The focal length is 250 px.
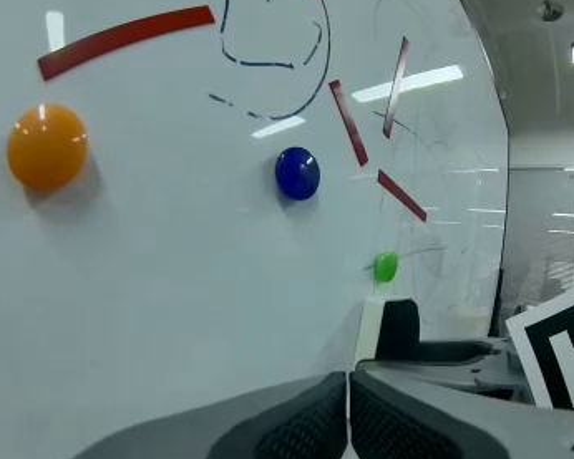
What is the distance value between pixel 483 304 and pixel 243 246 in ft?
2.385

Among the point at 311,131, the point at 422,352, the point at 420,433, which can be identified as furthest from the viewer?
the point at 422,352

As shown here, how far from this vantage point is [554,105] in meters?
1.643

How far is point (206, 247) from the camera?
11.9 cm

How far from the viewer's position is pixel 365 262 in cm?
19.1

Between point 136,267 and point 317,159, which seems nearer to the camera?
point 136,267

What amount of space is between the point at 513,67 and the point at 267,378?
3336mm

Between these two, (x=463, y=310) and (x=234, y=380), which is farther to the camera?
(x=463, y=310)

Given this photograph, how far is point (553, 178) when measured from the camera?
176.2 cm

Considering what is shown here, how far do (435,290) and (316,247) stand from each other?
9.17 inches

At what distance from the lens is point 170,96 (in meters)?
0.104

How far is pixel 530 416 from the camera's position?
40 mm

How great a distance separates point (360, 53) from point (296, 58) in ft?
0.235

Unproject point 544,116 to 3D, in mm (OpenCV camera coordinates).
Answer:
(2840, -1415, 1823)

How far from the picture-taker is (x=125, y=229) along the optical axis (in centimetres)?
9.8

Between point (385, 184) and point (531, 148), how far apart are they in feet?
10.924

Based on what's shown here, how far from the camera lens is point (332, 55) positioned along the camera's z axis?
0.157 meters

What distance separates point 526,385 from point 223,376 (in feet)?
0.497

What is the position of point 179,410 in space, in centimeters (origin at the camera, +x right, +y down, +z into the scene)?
(-5.8, 8.9, 10.9)

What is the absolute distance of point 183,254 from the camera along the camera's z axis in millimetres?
113

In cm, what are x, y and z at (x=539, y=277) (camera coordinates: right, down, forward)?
(258.9, 46.3, 174.8)

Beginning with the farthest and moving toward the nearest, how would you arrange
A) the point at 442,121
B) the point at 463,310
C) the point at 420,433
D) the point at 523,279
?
the point at 523,279, the point at 463,310, the point at 442,121, the point at 420,433

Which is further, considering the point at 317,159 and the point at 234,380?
the point at 317,159
